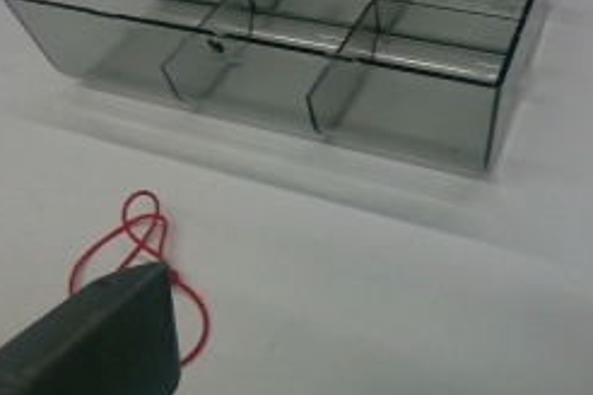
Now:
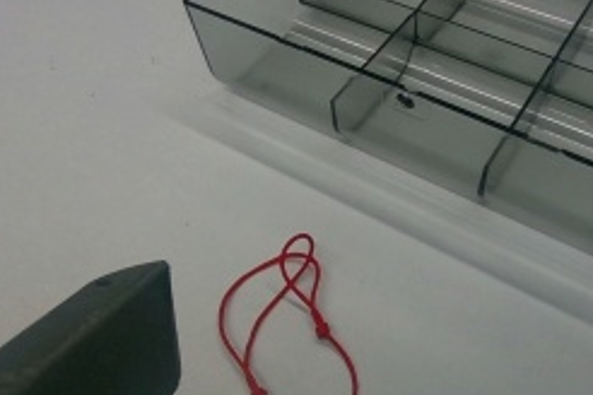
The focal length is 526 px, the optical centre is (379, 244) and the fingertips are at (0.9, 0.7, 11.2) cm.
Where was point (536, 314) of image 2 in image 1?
[382, 229]
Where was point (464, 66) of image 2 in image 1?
[307, 25]
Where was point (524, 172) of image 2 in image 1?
[365, 107]
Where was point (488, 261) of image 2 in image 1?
[335, 191]
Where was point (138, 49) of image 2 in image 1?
out of view
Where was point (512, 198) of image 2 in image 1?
[354, 132]
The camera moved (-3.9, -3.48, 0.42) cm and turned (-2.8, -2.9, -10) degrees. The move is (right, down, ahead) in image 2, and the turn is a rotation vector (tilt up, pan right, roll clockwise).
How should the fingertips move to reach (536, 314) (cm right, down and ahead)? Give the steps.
Match in image 1: (382, 229)
Lens distortion: small
With the camera's turn undone = (382, 229) rotated by (2.8, 2.9, 10) degrees = (413, 206)
Shift in x = 413 - 536 = -123 px
Pixels from centre = 413 - 379 = 34 px
Depth = (focal length × move right - pixels from centre × move ahead) / shift = (526 × (-3.9) - 34 × 0.42) / (-123) = (-2051.4 - 14.28) / (-123) = -2065.68 / (-123) = 16.8 cm
Right of the camera = (x - centre x) × depth / focal length = (536 - 379) × 16.8 / 526 = 5.0 cm
Down from the camera = (y - centre y) × depth / focal length = (314 - 244) × 16.8 / 526 = 2.2 cm
From the fingertips = (right, down, depth) - fingertips = (5.0, 2.2, 16.8) - (0.9, 0.7, 11.2) = (4.1, 1.5, 5.6) cm
Would closing now pinch that exact spot? no
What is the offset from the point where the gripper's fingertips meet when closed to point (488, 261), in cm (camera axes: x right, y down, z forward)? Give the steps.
Match in image 1: (335, 191)
Lens distortion: small
With the camera's turn undone = (335, 191) rotated by (2.8, 2.9, 10) degrees = (374, 161)
Shift in x = 374 - 488 = -114 px
Pixels from centre = 374 - 379 = -5 px
Depth = (focal length × move right - pixels from centre × move ahead) / shift = (526 × (-3.9) - (-5) × 0.42) / (-114) = (-2051.4 - (-2.1)) / (-114) = -2049.3 / (-114) = 18.0 cm
Right of the camera = (x - centre x) × depth / focal length = (488 - 379) × 18.0 / 526 = 3.7 cm
Down from the camera = (y - centre y) × depth / focal length = (261 - 244) × 18.0 / 526 = 0.6 cm
From the fingertips = (right, down, depth) - fingertips = (3.7, 0.6, 18.0) - (0.9, 0.7, 11.2) = (2.8, -0.1, 6.8) cm
Would closing now pinch that exact spot? no
